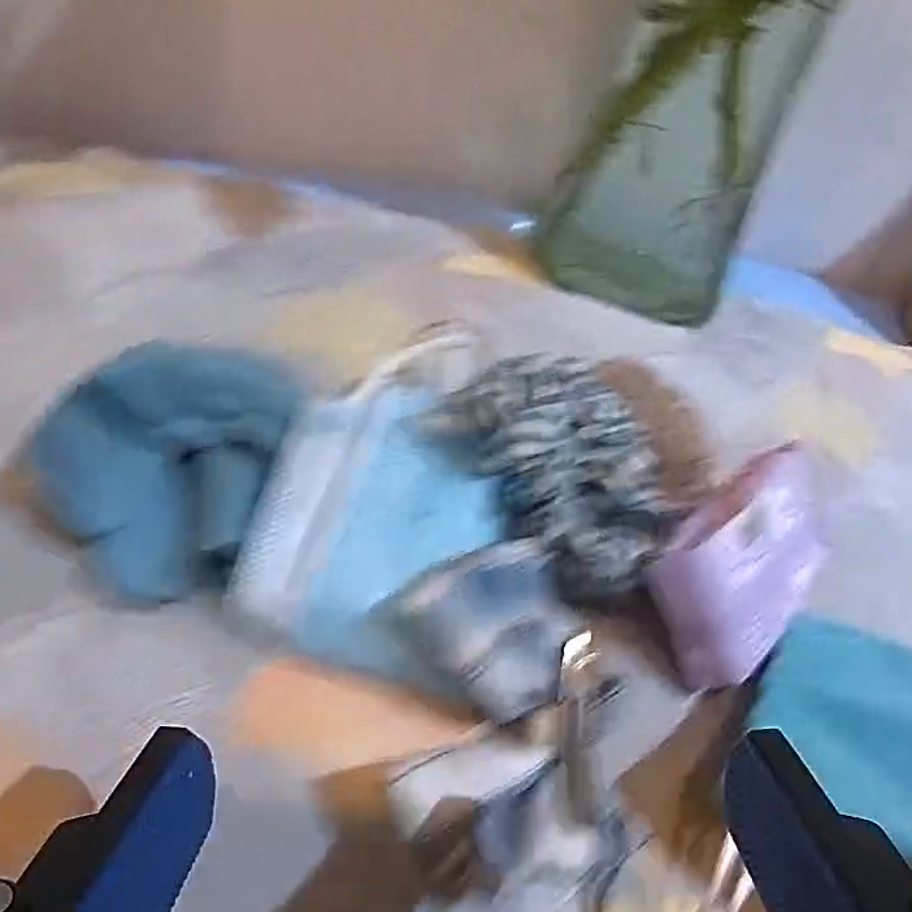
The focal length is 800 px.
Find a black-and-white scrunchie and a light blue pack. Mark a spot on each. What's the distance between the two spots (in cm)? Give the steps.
Black-and-white scrunchie: pixel (564, 464), depth: about 20.0 cm
Light blue pack: pixel (369, 516), depth: about 19.2 cm
Offset across the image: about 5.0 cm
Depth offset = 20.0 - 19.2 = 0.8 cm
Distance = sqrt(offset across the image^2 + depth offset^2) = sqrt(5.0^2 + 0.8^2) = 5.1 cm
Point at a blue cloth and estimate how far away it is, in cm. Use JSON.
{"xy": [161, 464], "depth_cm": 19.4}
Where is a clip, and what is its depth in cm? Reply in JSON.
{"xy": [578, 735], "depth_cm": 17.8}
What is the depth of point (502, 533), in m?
0.202
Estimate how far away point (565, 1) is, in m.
0.294
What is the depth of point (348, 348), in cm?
25.6
